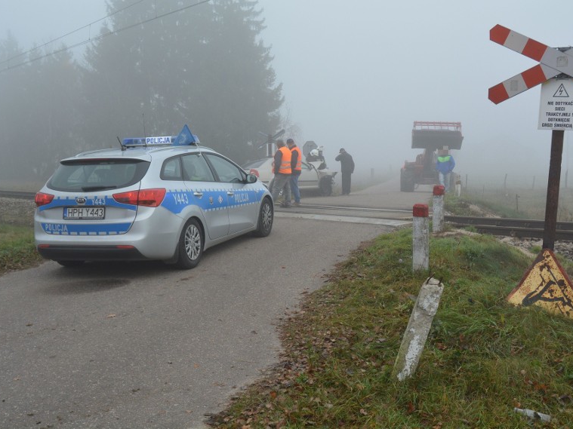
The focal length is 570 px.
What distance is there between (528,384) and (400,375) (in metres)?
0.83

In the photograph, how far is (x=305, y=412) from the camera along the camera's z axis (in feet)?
11.5

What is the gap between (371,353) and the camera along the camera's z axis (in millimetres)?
4296

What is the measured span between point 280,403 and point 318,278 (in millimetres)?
3245

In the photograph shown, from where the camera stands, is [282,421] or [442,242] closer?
[282,421]

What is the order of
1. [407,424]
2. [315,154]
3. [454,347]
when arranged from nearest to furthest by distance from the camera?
[407,424], [454,347], [315,154]

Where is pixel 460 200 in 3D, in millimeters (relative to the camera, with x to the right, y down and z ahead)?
(5099, -397, 16602)

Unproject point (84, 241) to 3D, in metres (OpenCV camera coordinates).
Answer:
(-2.31, 0.31, 6.59)

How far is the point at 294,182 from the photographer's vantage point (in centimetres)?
1533

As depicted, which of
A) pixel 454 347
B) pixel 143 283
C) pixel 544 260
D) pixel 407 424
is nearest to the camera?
pixel 407 424

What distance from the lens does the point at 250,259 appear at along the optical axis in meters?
7.91

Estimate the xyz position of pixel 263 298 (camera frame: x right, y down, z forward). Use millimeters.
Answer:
(-238, 891, 6026)

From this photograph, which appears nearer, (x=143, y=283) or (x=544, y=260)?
(x=544, y=260)

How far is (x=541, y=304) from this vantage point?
4.96 m

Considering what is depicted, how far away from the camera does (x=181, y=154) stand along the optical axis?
7.67 metres

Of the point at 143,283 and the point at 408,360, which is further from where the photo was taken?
the point at 143,283

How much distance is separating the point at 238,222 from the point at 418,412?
18.1 feet

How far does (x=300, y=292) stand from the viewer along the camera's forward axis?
20.6ft

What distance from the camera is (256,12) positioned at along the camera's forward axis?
41273mm

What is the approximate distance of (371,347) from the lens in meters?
4.39

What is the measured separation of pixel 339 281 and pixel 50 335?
3.04 meters

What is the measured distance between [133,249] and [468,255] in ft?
12.8

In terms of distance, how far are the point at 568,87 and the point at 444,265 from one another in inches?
88.7
